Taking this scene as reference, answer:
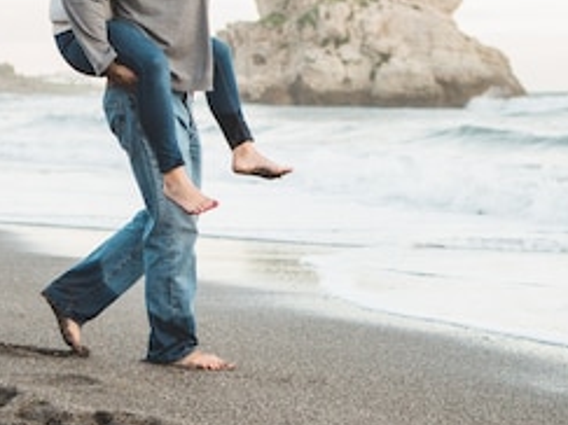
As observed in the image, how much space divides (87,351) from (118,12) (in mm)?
1324

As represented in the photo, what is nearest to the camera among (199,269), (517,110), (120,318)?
(120,318)

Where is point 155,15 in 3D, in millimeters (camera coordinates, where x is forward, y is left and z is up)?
(3842, 461, 717)

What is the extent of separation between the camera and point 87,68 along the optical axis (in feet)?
12.4

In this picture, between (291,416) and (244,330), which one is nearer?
(291,416)

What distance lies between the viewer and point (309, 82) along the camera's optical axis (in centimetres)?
6023

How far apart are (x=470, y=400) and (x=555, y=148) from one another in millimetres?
17540

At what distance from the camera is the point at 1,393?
10.9ft

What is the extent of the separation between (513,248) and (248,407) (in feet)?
16.4

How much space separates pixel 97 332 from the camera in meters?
4.74

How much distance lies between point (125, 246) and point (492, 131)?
20316mm

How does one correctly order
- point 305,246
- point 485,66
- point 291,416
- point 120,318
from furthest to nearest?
point 485,66 → point 305,246 → point 120,318 → point 291,416

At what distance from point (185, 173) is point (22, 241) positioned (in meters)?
4.57

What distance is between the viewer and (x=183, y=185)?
12.6 ft

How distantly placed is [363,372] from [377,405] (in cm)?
52

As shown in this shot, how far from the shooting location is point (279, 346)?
182 inches

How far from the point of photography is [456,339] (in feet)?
16.0

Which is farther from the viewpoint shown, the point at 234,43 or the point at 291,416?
the point at 234,43

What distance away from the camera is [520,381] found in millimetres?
4055

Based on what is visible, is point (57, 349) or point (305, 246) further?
point (305, 246)

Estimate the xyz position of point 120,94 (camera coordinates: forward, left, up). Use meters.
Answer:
(3.97, 0.60, 0.44)

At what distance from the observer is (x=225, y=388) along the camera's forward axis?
373 centimetres

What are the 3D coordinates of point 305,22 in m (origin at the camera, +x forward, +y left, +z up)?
(63.55, -1.29, 11.60)
